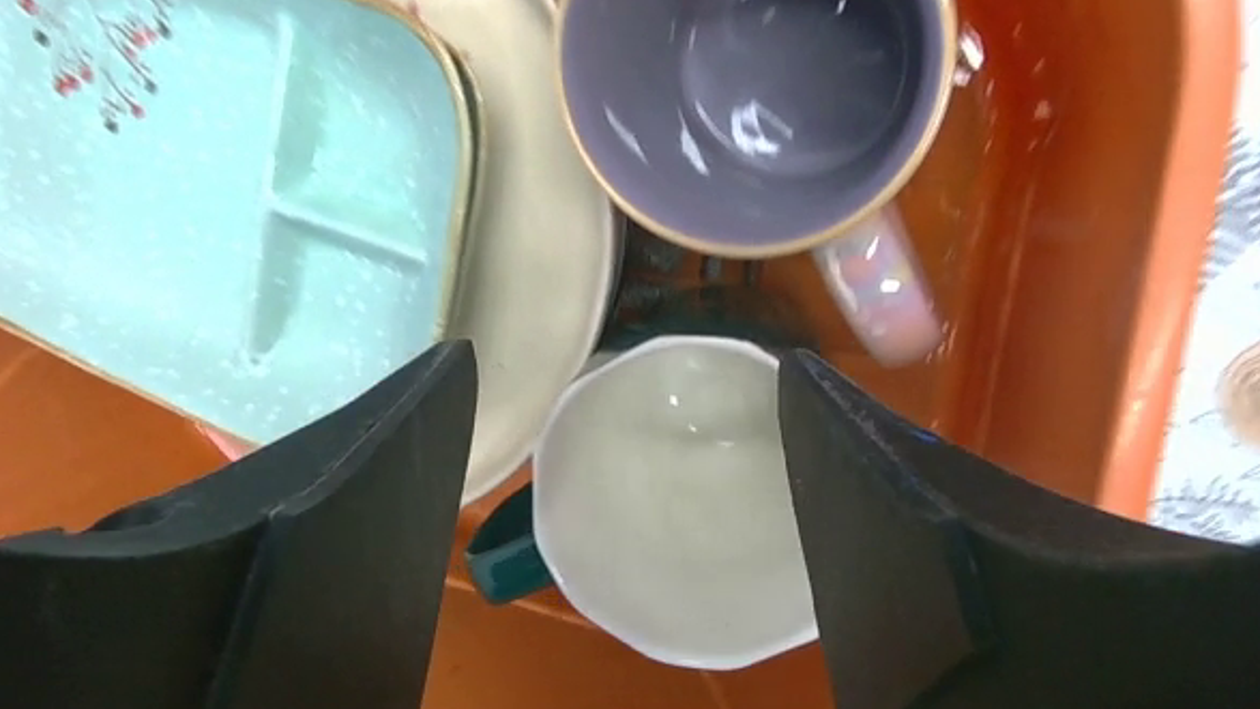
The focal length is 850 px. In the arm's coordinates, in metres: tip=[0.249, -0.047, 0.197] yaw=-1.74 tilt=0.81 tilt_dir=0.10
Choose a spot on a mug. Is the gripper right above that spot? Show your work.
Mug: at (655, 514)
Going straight down, the gripper lands at: (752, 267)
Offset right in the picture ≈ -0.008 m
Offset up in the picture ≈ -0.051 m
Picture right, in the arm's axes = (cos(yaw), sin(yaw)) = (cos(-1.74), sin(-1.74)) = (-0.168, -0.986)
Picture up, in the arm's axes = (-sin(yaw), cos(yaw)) = (0.986, -0.168)
Move = offset right × picture right + offset up × picture up = -0.008 × (-0.168, -0.986) + (-0.051) × (0.986, -0.168) = (-0.049, 0.016) m
Goal = tip + move = (0.249, -0.047) + (-0.049, 0.016) = (0.200, -0.031) m
Distance to move = √((-0.049)² + 0.016²) = 0.052 m
Lined up (within 0.02 m)? 0.052 ≥ 0.02, so no
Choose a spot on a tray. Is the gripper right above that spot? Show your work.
Tray: at (215, 149)
Going straight down, the gripper lands at: (752, 267)
Offset right in the picture ≈ -0.149 m
Offset up in the picture ≈ 0.040 m
Picture right, in the arm's axes = (cos(yaw), sin(yaw)) = (cos(-1.74), sin(-1.74)) = (-0.168, -0.986)
Picture up, in the arm's axes = (-sin(yaw), cos(yaw)) = (0.986, -0.168)
Move = offset right × picture right + offset up × picture up = -0.149 × (-0.168, -0.986) + 0.040 × (0.986, -0.168) = (0.064, 0.140) m
Goal = tip + move = (0.249, -0.047) + (0.064, 0.140) = (0.313, 0.093) m
Distance to move = √(0.064² + 0.140²) = 0.154 m
Lined up (within 0.02 m)? 0.154 ≥ 0.02, so no
